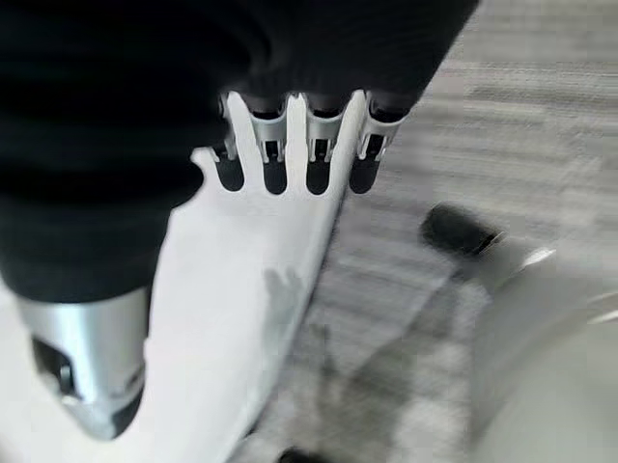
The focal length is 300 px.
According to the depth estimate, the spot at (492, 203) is 548 mm from the camera.
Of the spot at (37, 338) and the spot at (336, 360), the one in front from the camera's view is the spot at (37, 338).
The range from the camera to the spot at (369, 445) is 541 mm.
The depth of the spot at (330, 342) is 576 mm.
